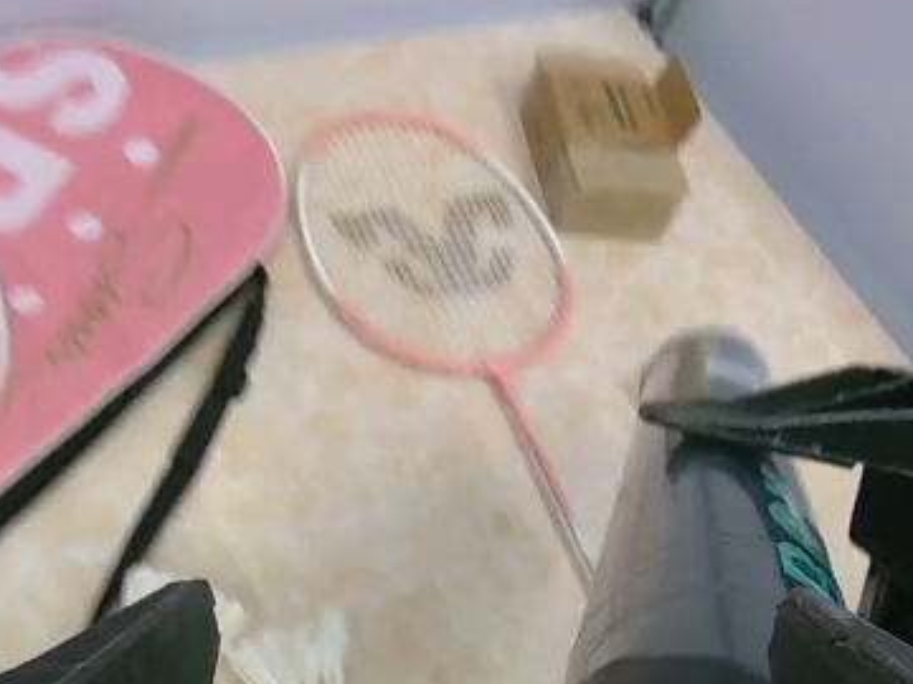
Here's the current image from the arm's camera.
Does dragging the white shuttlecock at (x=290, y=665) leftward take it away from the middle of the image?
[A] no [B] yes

[B]

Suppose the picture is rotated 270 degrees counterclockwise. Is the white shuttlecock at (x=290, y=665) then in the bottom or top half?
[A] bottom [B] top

[B]

